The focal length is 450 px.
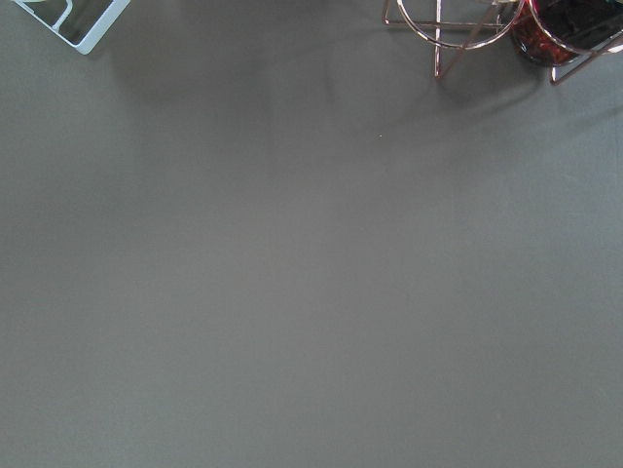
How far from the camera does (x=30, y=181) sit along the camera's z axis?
35.8cm

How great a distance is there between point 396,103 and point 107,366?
304 mm

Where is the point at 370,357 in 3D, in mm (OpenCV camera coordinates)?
(45, 93, 349)

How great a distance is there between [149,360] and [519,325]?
28.7 centimetres

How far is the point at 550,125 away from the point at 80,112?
0.37 metres

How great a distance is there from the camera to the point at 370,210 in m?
0.35

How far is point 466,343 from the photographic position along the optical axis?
34.8 centimetres

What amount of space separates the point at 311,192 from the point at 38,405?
0.888 ft

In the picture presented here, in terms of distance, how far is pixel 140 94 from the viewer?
1.174ft

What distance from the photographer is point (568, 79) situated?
0.35 metres

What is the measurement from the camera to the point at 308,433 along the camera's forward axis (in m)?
0.35

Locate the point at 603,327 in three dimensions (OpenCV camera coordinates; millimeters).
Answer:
(223, 69, 346)

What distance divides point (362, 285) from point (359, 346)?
47 millimetres

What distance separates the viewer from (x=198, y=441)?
0.35 metres

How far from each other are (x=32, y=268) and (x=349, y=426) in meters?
0.28

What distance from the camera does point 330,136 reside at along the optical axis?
0.35 m

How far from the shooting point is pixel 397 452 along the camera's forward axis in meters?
0.35

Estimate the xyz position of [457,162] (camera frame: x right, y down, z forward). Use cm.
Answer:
(11.3, -5.8, 35.2)
